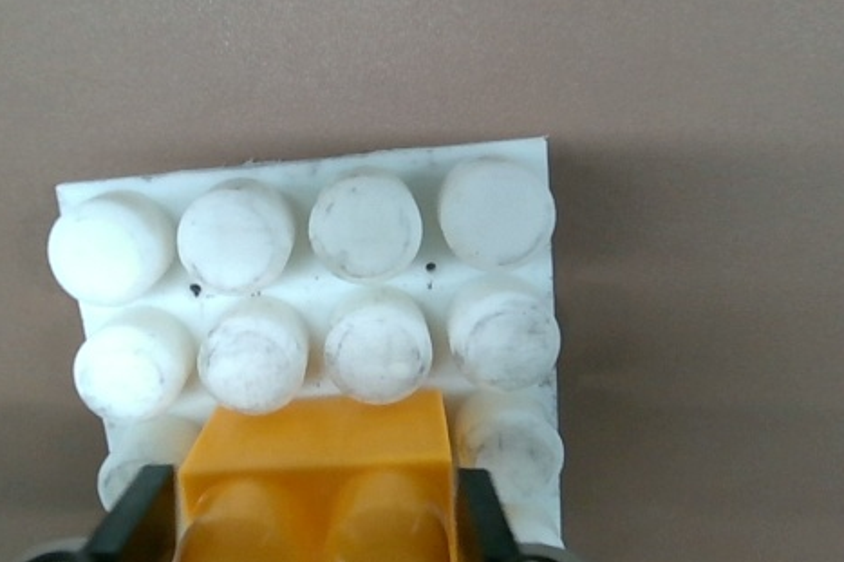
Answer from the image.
fingertips to the yellow block (meters): 0.009
